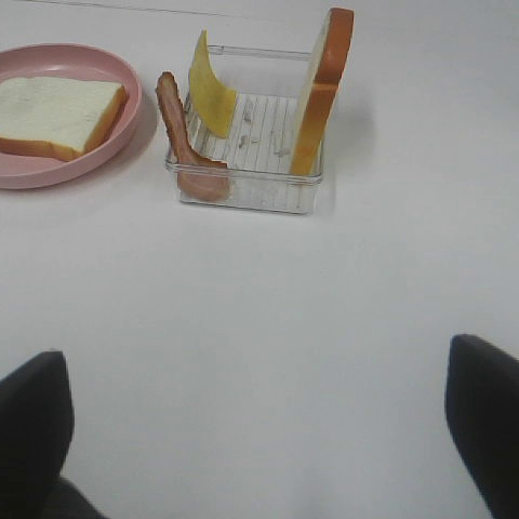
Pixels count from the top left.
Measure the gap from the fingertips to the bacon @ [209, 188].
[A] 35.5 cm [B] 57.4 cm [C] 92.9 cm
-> A
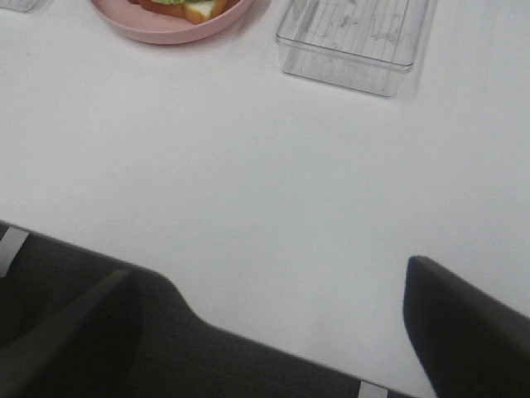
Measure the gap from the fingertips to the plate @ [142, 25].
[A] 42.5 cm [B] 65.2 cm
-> A
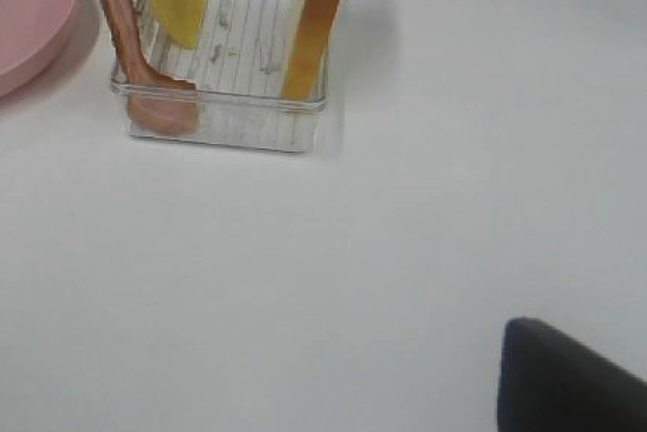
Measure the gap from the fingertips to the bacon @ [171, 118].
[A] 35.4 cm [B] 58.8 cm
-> A
